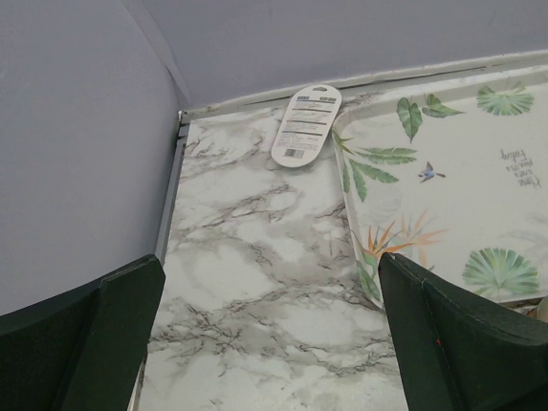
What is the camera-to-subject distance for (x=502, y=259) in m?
0.381

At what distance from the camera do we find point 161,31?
55.8cm

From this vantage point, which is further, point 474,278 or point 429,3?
point 429,3

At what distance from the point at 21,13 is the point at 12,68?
0.056 metres

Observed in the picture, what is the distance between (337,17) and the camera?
1.740 ft

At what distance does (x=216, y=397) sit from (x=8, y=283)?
0.215 metres

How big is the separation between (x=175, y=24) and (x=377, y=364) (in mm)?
518

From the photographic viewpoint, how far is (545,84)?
0.498 m

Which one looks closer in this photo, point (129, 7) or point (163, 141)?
point (129, 7)

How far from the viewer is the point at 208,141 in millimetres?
591

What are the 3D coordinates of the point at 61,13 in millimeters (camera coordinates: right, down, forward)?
(-218, -197, 395)

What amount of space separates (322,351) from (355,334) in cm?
3.8

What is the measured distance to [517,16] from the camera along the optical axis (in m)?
0.516

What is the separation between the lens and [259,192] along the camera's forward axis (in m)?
0.512

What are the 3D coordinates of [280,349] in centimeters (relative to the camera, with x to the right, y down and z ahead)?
(0.7, 15.1, 38.8)

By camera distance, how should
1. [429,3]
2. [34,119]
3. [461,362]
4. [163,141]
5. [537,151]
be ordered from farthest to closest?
[163,141] → [429,3] → [537,151] → [34,119] → [461,362]

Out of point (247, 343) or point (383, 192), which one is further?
point (383, 192)

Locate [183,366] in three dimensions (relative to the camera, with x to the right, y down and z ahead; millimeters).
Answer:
(-97, 173, 401)

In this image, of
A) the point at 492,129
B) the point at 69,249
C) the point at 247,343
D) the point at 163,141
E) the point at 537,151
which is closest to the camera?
the point at 69,249

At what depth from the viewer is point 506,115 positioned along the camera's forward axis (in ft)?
1.583

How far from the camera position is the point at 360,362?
36.3 centimetres

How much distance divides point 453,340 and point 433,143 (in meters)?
0.449

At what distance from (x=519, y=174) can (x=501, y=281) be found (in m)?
0.141
